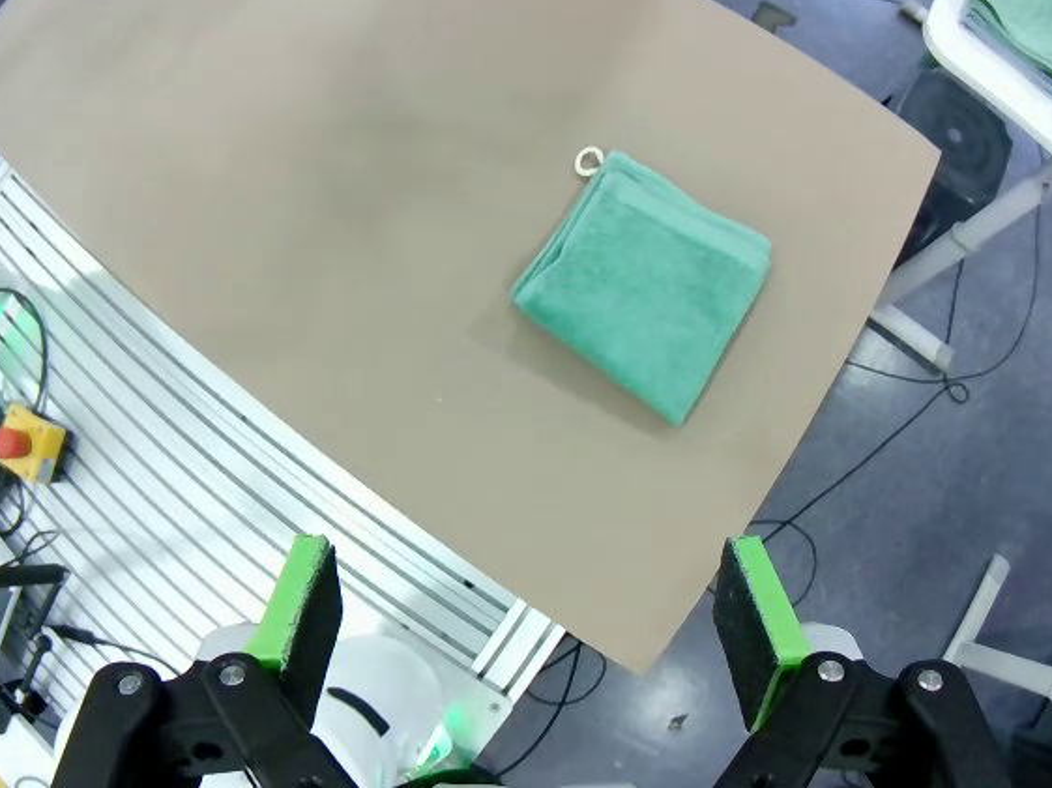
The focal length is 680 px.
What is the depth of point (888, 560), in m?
1.370
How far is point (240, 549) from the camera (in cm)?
67.4
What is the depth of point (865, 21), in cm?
165.3
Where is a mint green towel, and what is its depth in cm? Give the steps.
Location: (646, 281)
Edge pixels: (565, 220), (730, 338)
Size in the image = √((730 − 565)² + (338 − 220)²) = 203 px
Real size ≈ 17.1 cm
Distance from the camera = focal length × real size / size in the image = 680 × 17.1 / 203 = 57.3 cm
